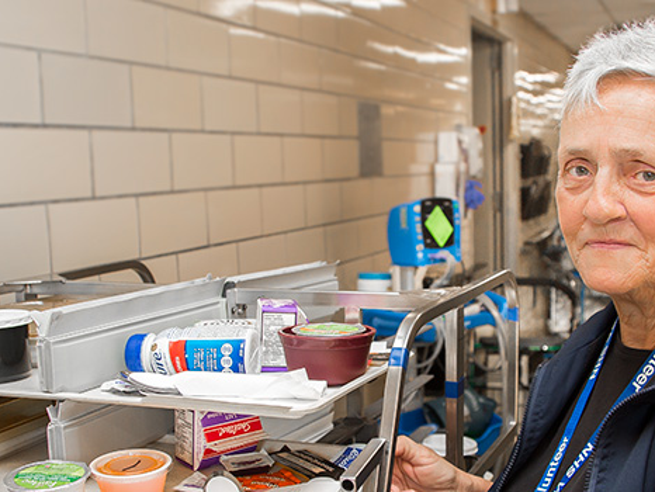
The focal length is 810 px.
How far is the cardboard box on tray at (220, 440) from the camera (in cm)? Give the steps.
Endpoints: (174, 435), (266, 435)
True span ~ 16.2 cm
Span in pixels = 266 - 174 = 92 px
Distance from the camera = focal length * true span / span in pixels = 810 * 16.2 / 92 = 142.6 cm
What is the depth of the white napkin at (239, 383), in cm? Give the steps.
Endpoints: (172, 385), (327, 385)
True span ~ 22.0 cm
Span in pixels = 327 - 172 = 155 px
Distance from the camera = focal length * true span / span in pixels = 810 * 22.0 / 155 = 115.0 cm
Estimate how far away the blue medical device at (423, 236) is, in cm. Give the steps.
Endpoints: (386, 231), (460, 231)
True span ~ 26.2 cm
Span in pixels = 460 - 386 = 74 px
Distance from the camera = focal length * true span / span in pixels = 810 * 26.2 / 74 = 286.8 cm
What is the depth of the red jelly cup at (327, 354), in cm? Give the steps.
Endpoints: (279, 334), (374, 334)
True span ~ 14.4 cm
Span in pixels = 374 - 279 = 95 px
Distance from the camera = focal length * true span / span in pixels = 810 * 14.4 / 95 = 122.8 cm
